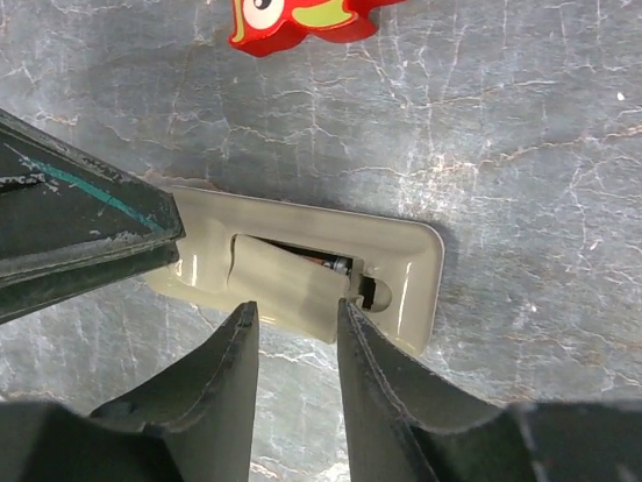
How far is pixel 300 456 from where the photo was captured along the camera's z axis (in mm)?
219

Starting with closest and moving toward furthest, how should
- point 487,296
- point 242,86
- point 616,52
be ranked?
point 616,52 < point 487,296 < point 242,86

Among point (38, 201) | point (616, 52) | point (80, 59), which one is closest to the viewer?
point (38, 201)

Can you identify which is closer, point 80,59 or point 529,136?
point 529,136

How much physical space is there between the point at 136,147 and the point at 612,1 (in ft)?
0.66

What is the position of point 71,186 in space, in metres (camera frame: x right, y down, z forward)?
(-0.066, -0.014, 0.131)

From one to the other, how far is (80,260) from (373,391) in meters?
0.09

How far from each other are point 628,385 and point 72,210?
0.17 m

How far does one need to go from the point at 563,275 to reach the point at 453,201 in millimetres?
43

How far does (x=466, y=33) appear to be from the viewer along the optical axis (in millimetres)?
173

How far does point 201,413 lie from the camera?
0.224ft

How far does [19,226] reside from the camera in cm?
12.5

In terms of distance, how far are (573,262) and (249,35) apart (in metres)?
0.14

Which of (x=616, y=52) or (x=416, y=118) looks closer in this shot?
(x=616, y=52)

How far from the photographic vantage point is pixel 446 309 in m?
0.18

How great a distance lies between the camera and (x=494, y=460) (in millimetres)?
37

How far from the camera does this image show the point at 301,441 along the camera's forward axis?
218 millimetres

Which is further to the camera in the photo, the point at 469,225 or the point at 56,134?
the point at 56,134

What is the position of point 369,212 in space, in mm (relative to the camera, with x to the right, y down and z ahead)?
(18, -11, 194)

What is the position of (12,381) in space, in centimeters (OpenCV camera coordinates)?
(-19.9, 9.0, 31.2)

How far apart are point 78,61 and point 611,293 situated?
262mm

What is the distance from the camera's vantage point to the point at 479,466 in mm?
40

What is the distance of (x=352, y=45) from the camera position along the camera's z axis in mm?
191
